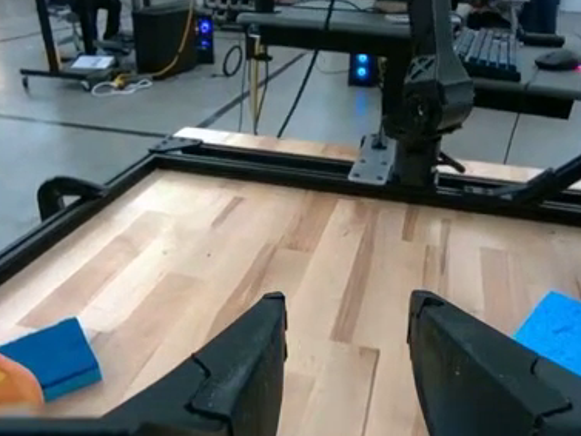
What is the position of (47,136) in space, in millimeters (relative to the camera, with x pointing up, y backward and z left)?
(529, -3275, 1576)

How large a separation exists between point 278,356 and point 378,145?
0.688m

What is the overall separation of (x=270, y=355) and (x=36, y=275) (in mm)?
483

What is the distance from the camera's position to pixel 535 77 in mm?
985

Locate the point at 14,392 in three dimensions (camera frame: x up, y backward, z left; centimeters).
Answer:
(-7.2, -20.8, 11.4)

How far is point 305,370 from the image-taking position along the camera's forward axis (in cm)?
38.7

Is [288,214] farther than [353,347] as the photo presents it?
Yes

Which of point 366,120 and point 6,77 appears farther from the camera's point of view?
point 6,77

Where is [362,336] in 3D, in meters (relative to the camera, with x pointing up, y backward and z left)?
(-0.101, -0.421, -0.062)

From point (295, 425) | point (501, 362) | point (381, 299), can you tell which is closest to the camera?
point (501, 362)

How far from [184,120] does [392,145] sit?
3.046 metres

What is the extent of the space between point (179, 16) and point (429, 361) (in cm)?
505.6

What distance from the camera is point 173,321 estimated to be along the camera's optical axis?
43.8 centimetres

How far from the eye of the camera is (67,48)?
480.1cm

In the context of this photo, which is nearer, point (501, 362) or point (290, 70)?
point (501, 362)

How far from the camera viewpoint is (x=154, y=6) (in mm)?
4517

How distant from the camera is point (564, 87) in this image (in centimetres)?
93.6

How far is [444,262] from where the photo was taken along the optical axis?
0.524 metres

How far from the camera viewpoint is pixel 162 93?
165.11 inches

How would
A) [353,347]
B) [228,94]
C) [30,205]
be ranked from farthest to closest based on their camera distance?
[228,94] → [30,205] → [353,347]

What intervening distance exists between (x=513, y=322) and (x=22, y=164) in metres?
3.034

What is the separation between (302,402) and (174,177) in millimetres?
423

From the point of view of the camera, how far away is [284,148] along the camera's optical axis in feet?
2.550
